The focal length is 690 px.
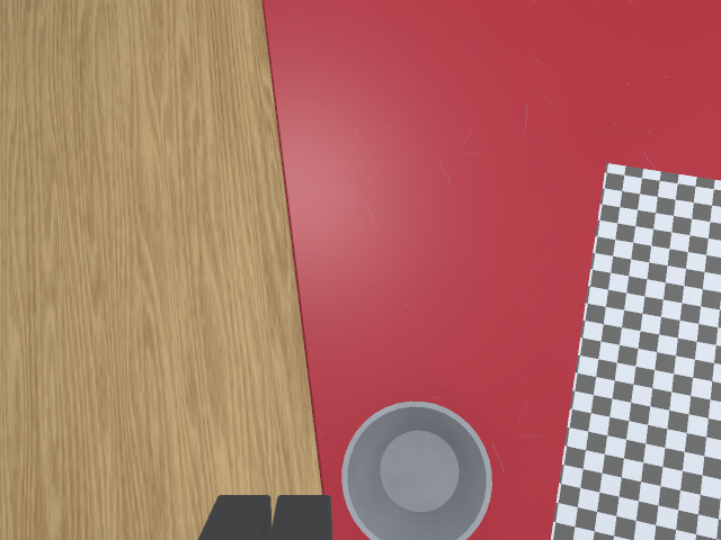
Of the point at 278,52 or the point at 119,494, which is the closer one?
the point at 278,52

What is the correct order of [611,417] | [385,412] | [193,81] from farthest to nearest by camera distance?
[193,81] → [611,417] → [385,412]

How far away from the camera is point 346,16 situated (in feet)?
1.737

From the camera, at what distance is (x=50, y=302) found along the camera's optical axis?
4.028 ft

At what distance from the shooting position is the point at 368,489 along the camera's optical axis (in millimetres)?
409

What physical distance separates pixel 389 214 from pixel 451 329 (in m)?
0.093

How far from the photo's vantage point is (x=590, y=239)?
1.537 feet

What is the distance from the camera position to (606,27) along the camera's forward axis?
0.504 metres

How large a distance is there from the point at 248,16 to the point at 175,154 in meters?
0.308

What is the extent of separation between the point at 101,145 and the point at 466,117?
3.213 feet

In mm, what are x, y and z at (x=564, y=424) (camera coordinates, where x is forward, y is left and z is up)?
(442, -132, -100)

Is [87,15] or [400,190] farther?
[87,15]

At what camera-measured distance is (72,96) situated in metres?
1.323

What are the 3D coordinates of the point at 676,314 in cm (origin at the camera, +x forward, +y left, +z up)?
(45.0, -20.7, -2.9)

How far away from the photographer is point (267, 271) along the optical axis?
3.929ft

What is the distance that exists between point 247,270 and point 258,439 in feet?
0.947

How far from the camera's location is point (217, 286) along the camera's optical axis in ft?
3.940

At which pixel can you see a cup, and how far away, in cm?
(417,475), 44.0 cm
